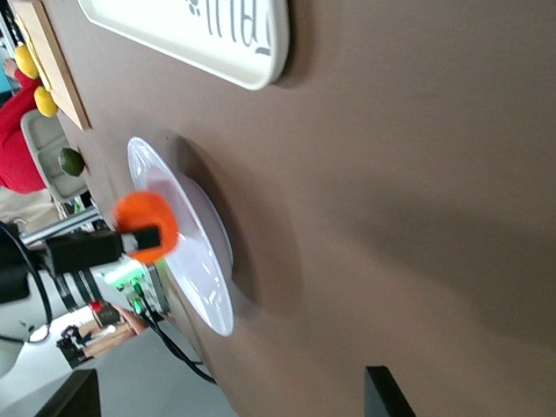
Please say if the orange is on the left or right of the tool. left
If I want the jaws centered on the orange vertically in the wrist view, how far up or down do I go, in cm? A rough figure will do. Leave out the unit. Count up as positive. 1
my fingertips and the plate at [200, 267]: how far apart, in cm? A rough figure will do. Leave out the unit. 35
How far ahead, along the approach direction, is the orange from the gripper fingers, in cm? A rough figure will do. Leave out the unit. 29
